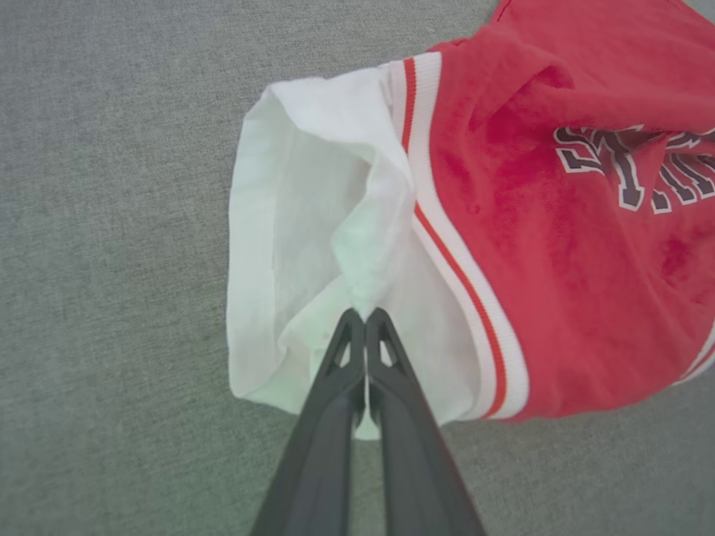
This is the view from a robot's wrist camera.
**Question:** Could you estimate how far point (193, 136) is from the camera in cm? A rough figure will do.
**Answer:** 16 centimetres

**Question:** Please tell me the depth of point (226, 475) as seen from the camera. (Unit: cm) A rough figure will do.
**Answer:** 13 centimetres

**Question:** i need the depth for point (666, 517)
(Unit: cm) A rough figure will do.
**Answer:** 14 centimetres

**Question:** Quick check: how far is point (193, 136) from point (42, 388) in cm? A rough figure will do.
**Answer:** 11 centimetres

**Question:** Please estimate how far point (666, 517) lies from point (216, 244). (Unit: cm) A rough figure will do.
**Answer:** 22 centimetres

